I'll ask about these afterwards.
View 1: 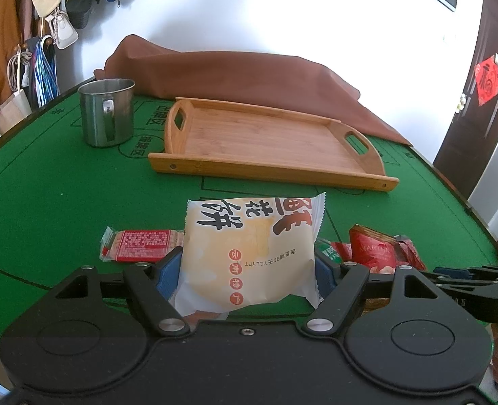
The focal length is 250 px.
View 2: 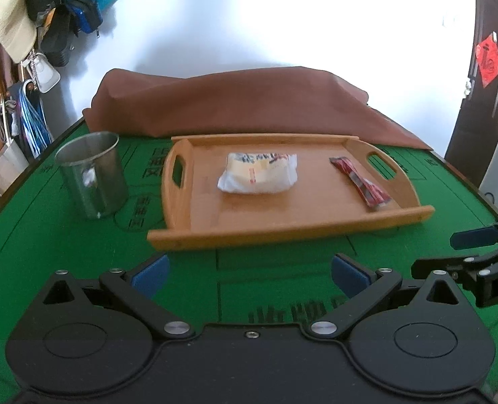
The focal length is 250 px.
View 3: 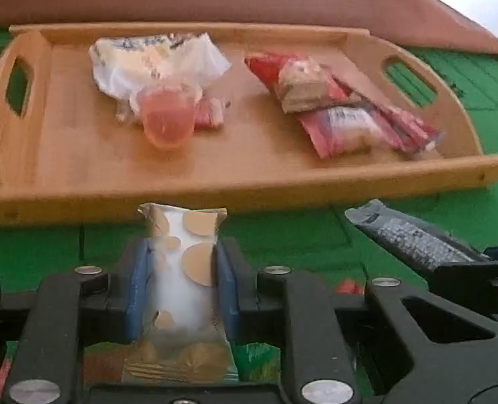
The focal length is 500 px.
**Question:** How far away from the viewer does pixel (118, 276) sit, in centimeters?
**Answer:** Roughly 11.0 centimetres

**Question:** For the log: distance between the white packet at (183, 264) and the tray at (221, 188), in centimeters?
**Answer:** Roughly 13.7 centimetres

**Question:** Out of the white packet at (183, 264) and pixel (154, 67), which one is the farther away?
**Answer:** Pixel (154, 67)

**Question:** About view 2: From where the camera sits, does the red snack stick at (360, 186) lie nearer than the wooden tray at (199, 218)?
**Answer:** No

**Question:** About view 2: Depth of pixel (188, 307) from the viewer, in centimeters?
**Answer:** Roughly 21.1 centimetres

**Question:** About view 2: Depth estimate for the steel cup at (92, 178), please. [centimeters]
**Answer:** Roughly 23.6 centimetres

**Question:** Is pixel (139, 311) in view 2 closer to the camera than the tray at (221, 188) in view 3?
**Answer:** Yes

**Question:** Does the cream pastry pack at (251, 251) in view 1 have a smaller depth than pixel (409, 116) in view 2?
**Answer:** Yes

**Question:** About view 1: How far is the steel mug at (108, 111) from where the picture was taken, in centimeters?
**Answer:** Roughly 28.4 centimetres

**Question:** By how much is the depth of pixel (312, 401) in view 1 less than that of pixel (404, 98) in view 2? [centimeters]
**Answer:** 94.3 centimetres

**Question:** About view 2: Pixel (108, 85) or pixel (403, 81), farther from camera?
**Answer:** Pixel (403, 81)

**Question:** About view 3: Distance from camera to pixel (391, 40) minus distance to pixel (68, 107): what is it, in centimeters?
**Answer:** Roughly 21.7 centimetres

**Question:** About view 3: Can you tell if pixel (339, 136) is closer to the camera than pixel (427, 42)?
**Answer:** Yes

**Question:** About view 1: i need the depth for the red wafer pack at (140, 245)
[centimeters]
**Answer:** Roughly 20.8 centimetres

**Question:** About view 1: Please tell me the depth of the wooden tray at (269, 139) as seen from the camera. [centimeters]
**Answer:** Roughly 42.9 centimetres

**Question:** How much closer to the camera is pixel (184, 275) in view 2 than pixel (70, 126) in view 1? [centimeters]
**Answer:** 13.3 centimetres

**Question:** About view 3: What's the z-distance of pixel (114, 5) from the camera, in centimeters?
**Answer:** Roughly 48.6 centimetres

